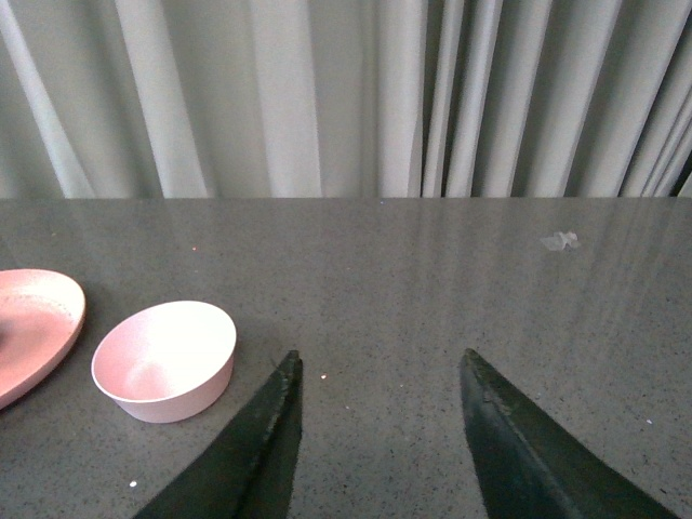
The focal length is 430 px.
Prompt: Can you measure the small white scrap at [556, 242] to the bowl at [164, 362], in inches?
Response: 20.8 in

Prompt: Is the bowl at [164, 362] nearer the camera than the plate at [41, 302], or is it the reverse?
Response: the bowl

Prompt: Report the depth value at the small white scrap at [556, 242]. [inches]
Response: 24.0 in

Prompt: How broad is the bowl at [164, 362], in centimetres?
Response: 11.9 cm

